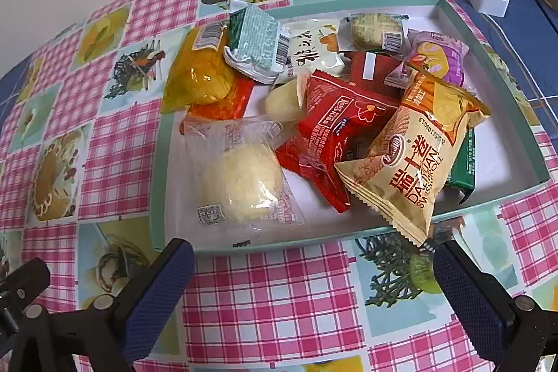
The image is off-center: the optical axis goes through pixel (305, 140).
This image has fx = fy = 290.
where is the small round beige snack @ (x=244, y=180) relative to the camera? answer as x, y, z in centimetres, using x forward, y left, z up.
16.8, 3.9, -1.4
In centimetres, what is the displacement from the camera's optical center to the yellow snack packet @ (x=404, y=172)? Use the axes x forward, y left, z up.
14.0, -4.7, -0.8
